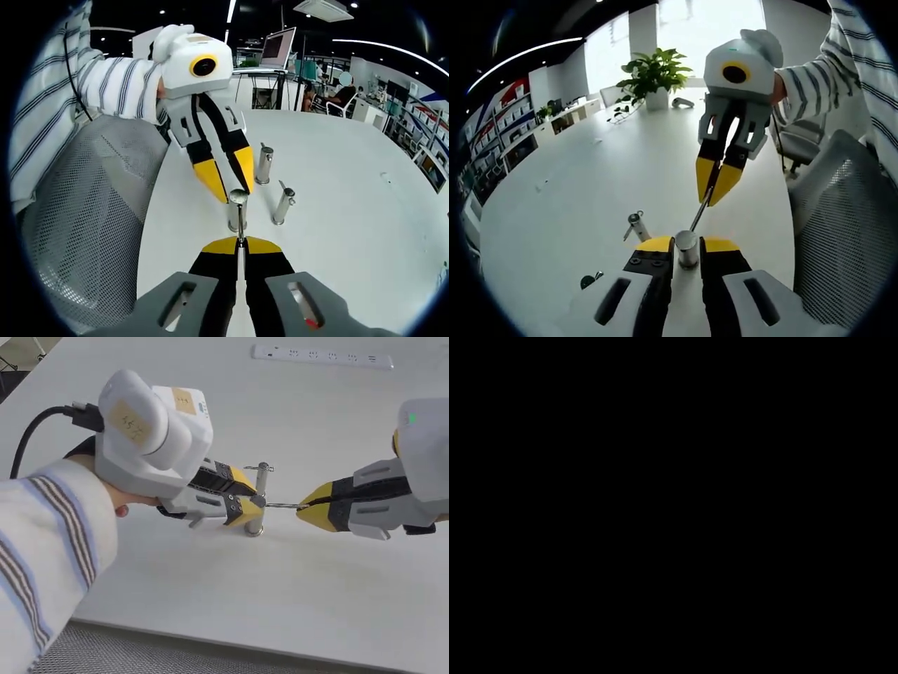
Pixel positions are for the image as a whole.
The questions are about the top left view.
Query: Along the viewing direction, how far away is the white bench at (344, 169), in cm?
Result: Its depth is about 29.0 cm.
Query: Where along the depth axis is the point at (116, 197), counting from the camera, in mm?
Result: Close to 194 mm.
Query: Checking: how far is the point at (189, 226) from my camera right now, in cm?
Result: The camera is 19.3 cm from the point at (189, 226).
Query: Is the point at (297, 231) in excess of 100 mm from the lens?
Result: yes
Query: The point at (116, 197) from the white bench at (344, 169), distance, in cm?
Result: About 48.0 cm apart.
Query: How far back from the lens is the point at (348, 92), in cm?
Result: Roughly 153.9 cm.
